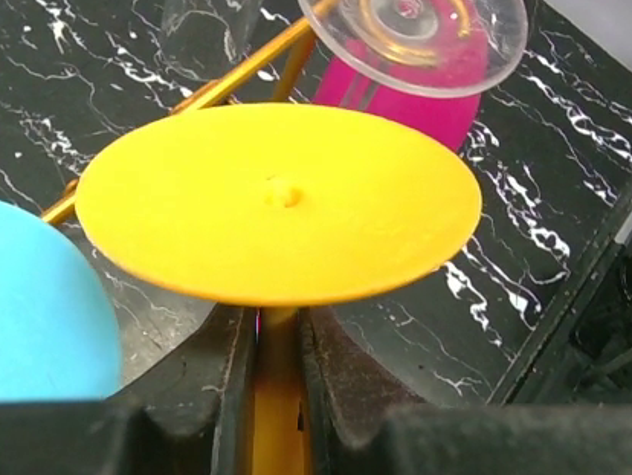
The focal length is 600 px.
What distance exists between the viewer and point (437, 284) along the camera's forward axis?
1.726ft

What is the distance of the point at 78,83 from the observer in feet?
1.639

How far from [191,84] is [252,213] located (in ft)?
1.486

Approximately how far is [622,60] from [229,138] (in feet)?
2.345

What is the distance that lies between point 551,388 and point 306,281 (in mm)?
488

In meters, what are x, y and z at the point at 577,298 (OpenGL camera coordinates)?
(0.240, -0.056, -0.562)

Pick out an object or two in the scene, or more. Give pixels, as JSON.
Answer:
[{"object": "thin orange-gold wire rack", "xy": [245, 74]}]

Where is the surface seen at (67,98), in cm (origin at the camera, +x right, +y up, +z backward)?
(-20.9, 11.7, -49.1)

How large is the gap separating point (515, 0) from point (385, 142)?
0.080m

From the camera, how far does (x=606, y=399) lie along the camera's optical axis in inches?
20.97

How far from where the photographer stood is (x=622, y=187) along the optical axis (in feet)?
2.074

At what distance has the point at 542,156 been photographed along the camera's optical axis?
616 mm

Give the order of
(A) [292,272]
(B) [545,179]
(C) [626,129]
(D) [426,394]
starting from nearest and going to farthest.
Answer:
(A) [292,272], (D) [426,394], (B) [545,179], (C) [626,129]

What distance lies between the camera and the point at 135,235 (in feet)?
0.331

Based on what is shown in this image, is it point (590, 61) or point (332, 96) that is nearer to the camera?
point (332, 96)

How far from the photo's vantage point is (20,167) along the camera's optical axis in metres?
0.458

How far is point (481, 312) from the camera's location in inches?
20.83

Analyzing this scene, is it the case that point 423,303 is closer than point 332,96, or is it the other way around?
point 332,96
